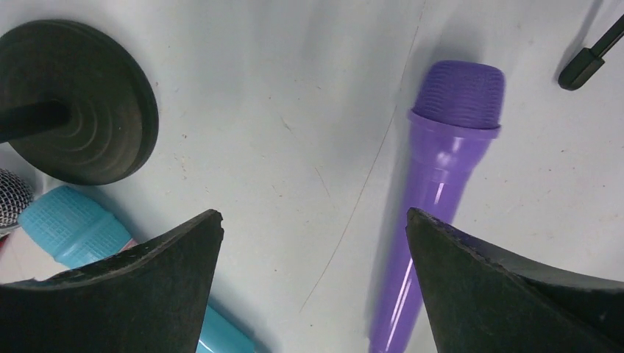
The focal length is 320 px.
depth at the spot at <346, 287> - 260 mm
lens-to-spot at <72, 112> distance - 202 mm
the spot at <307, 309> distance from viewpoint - 272 mm
